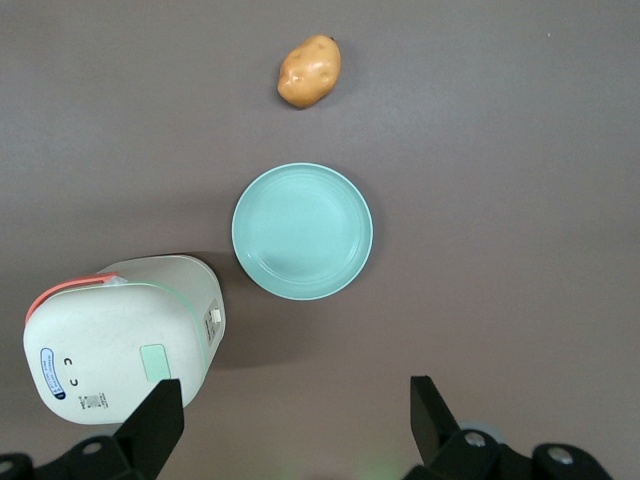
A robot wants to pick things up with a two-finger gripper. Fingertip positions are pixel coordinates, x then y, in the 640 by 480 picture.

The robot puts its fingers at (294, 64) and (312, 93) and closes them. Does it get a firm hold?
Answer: No

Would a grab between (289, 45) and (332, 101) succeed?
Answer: Yes

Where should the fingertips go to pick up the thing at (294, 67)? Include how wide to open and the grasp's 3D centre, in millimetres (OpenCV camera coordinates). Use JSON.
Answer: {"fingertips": [[291, 43], [328, 104]], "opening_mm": 88, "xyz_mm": [-19, -217, 501]}

